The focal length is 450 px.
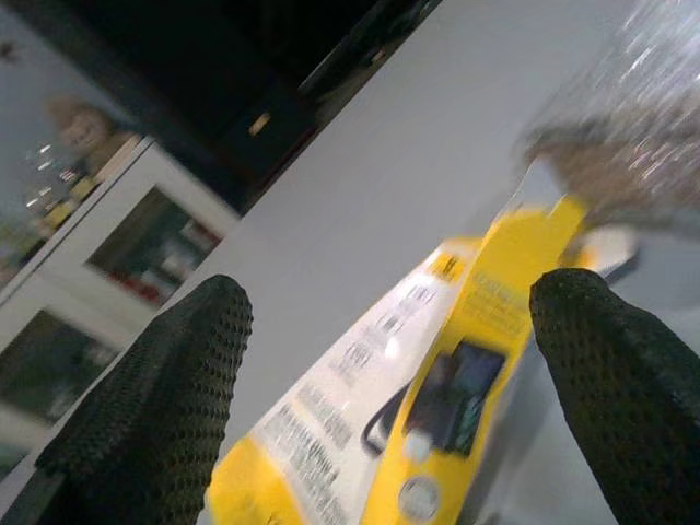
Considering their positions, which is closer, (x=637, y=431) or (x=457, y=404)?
(x=637, y=431)

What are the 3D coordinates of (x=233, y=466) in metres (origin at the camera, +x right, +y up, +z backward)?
(-0.063, -0.108, -0.233)

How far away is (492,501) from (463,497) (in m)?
0.026

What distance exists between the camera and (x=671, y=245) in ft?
0.620

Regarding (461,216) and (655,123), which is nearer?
(655,123)

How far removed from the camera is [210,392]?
0.079 m

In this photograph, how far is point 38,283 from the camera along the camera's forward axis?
3.101ft

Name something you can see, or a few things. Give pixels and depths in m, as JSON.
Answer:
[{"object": "yellow box", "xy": [439, 372], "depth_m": 0.164}]

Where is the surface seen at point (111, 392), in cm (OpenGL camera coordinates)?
(-3.5, -1.9, -6.3)

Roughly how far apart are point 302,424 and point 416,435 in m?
0.087

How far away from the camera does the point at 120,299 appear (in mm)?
1021

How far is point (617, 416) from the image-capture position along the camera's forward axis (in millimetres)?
70

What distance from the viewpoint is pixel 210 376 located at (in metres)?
0.079

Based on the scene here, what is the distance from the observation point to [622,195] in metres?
0.177

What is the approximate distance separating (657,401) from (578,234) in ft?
0.448

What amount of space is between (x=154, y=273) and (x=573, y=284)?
113.5cm

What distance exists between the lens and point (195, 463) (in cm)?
7.0

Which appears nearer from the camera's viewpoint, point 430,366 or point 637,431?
point 637,431
